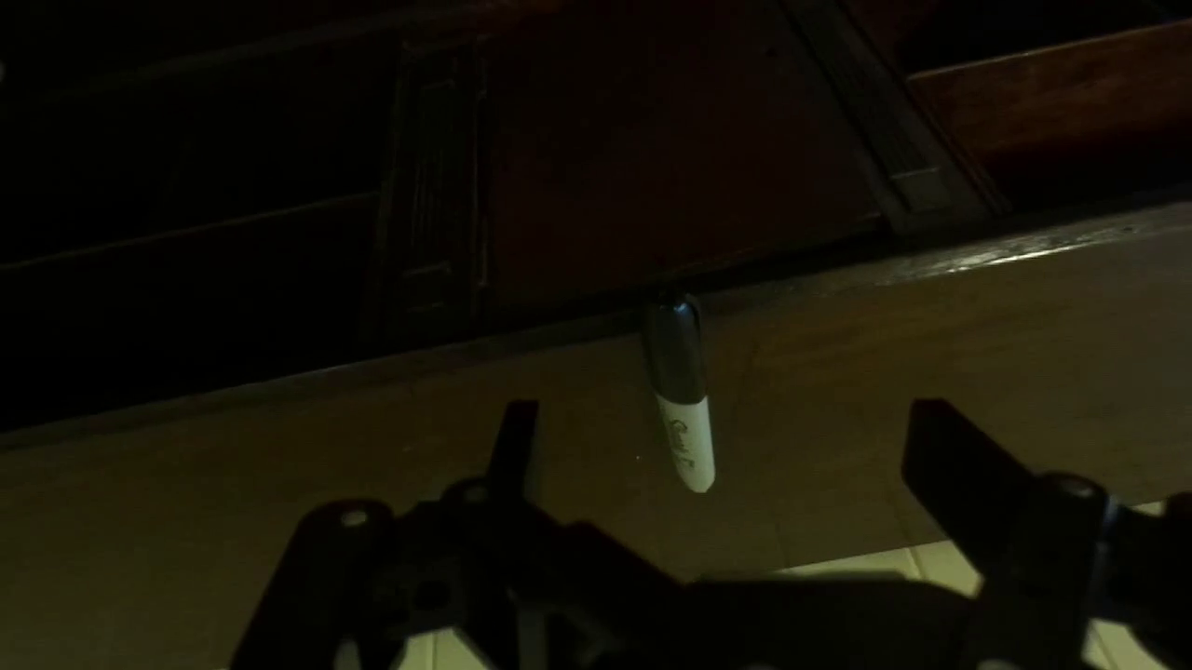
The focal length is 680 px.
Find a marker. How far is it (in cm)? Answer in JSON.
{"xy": [672, 314], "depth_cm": 20.9}
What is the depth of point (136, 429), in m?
0.244
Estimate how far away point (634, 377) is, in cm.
25.2
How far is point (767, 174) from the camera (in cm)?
26.9
